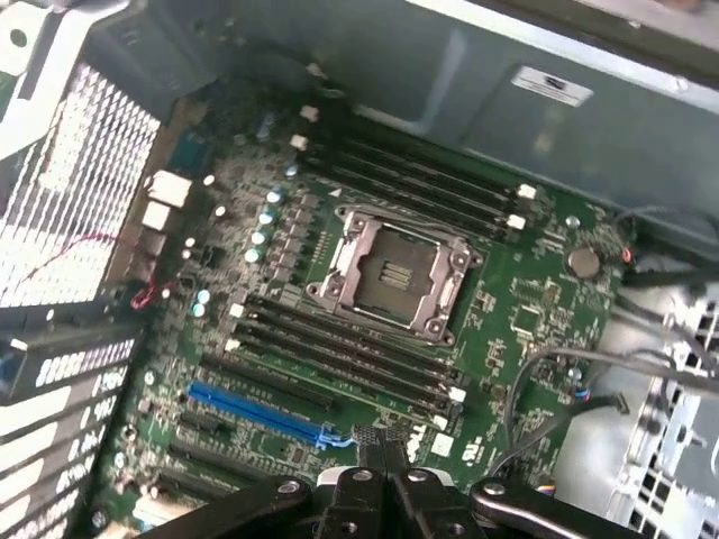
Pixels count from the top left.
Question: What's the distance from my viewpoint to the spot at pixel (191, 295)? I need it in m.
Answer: I'd say 0.297 meters.

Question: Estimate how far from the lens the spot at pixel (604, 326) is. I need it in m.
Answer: Somewhere near 0.294 meters.

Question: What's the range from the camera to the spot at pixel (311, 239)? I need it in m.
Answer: Somewhere near 0.296 meters.

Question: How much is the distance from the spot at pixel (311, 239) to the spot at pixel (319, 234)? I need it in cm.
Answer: About 0.6 centimeters apart.

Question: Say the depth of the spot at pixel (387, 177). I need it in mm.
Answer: About 293 millimeters from the camera.

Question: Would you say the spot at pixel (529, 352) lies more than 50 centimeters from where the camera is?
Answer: no

